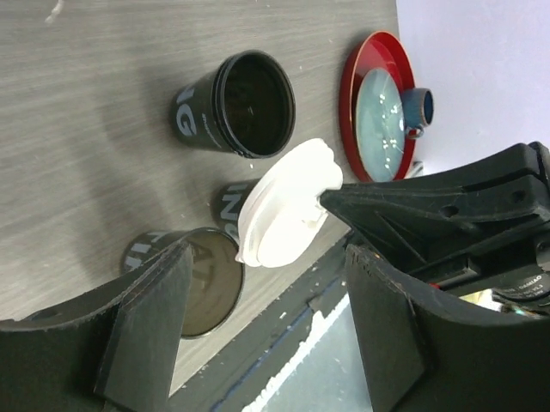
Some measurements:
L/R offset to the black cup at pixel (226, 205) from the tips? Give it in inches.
1.9 in left
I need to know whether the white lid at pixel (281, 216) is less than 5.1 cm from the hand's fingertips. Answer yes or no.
yes
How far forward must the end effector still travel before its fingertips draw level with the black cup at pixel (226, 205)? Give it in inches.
5.8 in
